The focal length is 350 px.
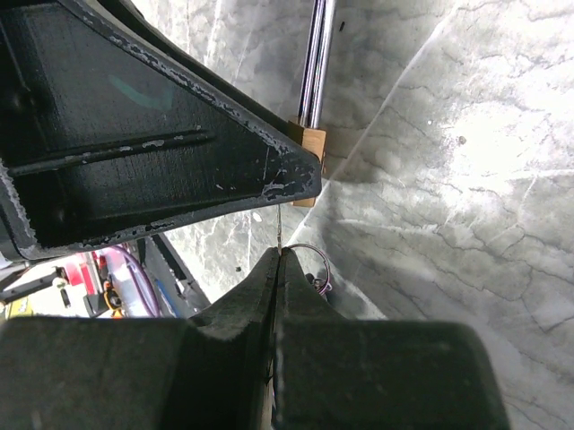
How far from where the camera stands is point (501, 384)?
0.342 ft

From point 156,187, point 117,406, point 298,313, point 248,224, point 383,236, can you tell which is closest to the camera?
point 117,406

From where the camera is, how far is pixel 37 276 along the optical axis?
1.305 meters

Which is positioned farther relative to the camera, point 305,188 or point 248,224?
point 248,224

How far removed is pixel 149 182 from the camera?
10.1 centimetres

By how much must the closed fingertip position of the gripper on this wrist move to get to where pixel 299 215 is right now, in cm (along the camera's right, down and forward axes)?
(0.8, -1.7, 1.4)

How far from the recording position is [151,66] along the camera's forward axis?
9.0 centimetres

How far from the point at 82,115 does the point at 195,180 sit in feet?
0.111

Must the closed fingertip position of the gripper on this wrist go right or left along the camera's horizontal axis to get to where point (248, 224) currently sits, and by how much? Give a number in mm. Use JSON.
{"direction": "left", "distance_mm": 21}

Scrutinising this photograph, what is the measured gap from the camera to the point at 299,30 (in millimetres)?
131

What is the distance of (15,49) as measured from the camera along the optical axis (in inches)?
3.37

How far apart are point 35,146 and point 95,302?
1988 mm

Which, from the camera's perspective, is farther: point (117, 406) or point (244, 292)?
point (244, 292)

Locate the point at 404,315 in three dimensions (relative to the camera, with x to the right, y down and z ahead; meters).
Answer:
(0.041, 0.037, 0.128)

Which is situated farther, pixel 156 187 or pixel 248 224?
pixel 248 224

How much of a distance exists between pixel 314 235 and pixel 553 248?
0.302ft

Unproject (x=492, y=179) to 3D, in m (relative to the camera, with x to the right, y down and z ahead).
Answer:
(0.051, -0.009, 0.090)

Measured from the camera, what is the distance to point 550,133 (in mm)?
78

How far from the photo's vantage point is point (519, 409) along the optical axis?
4.02 inches

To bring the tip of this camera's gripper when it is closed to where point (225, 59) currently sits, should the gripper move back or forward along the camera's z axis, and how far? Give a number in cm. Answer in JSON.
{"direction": "forward", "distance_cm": 2.8}

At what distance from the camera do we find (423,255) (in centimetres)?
11.4

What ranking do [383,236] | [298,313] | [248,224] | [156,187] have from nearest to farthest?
[298,313] → [156,187] → [383,236] → [248,224]

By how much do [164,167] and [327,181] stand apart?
2.55 inches

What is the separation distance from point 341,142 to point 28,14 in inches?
3.77

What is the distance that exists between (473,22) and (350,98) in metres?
0.044

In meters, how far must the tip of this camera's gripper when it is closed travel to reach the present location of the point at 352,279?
0.031

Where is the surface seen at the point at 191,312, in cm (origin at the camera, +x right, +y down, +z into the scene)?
(-10.7, 10.3, 36.7)
